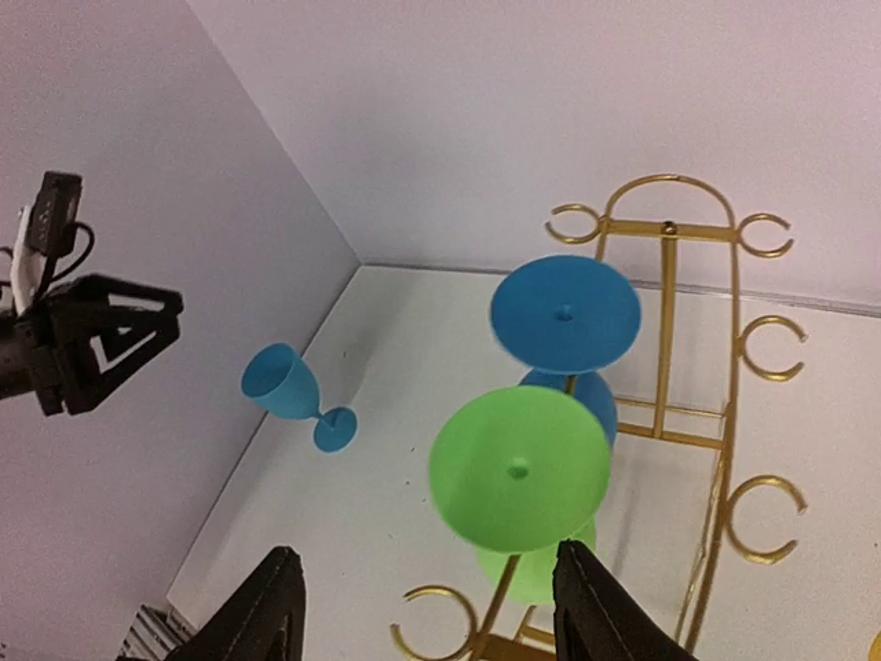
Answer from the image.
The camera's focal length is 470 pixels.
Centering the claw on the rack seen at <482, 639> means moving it 2.0 centimeters right and 8.3 centimeters down.
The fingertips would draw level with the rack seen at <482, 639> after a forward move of 2.4 centimeters.
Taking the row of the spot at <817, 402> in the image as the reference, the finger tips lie below it.
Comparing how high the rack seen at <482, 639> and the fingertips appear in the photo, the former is lower.
